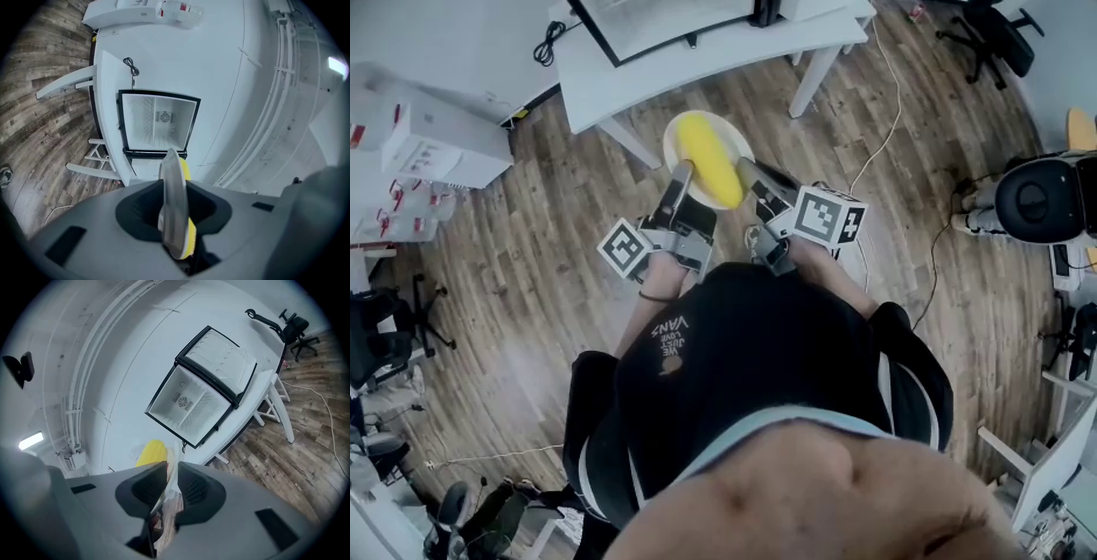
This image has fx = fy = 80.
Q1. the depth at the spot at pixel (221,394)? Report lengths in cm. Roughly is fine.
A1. about 46 centimetres

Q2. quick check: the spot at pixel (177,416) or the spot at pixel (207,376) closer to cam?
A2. the spot at pixel (207,376)

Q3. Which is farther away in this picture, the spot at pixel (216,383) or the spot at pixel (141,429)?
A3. the spot at pixel (141,429)

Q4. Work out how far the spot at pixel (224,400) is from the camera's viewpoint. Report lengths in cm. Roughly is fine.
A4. about 47 centimetres

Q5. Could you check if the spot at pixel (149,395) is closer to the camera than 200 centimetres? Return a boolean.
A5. true

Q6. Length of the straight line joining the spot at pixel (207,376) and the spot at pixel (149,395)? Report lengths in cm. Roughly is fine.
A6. about 100 centimetres

